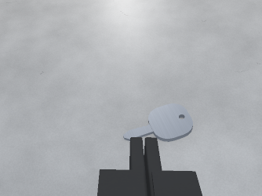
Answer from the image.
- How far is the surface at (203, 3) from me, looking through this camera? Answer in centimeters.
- I'd estimate 35.2 cm.
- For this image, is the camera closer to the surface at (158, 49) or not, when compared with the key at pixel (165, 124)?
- nope
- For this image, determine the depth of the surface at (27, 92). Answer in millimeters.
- Roughly 299 mm from the viewpoint.
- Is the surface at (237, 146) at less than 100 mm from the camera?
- nope
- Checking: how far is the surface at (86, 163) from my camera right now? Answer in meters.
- That's 0.253 m.
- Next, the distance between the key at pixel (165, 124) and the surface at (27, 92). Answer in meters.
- approx 0.109 m
